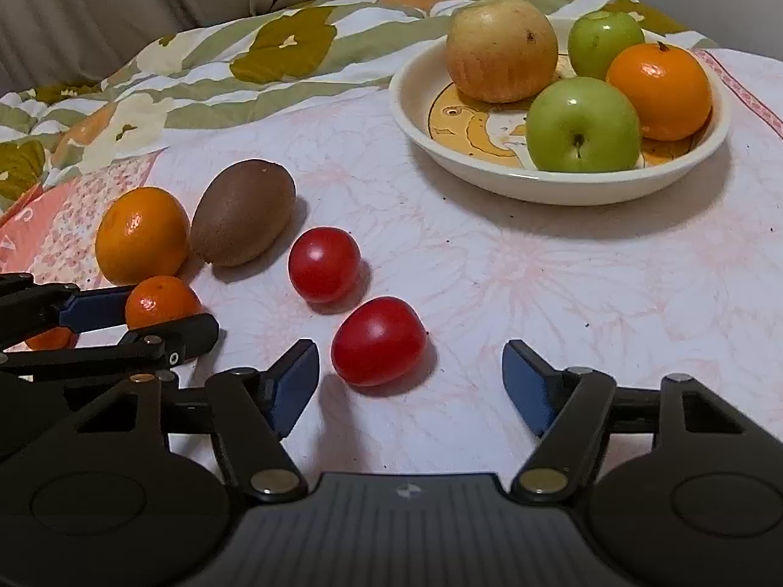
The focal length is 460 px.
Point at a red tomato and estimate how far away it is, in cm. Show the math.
Position in the image: (381, 340)
Endpoints: (333, 364), (420, 320)
Apparent size = √((420 - 333)² + (364 - 320)²) = 97 px
Actual size ≈ 3.6 cm
Depth = focal length × actual size / apparent size = 460 × 3.6 / 97 = 17.1 cm
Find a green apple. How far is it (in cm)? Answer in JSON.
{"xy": [582, 125], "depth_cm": 18.0}
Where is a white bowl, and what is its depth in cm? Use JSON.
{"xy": [415, 86], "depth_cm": 27.7}
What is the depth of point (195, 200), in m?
0.28
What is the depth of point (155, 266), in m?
0.21
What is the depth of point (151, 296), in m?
0.18
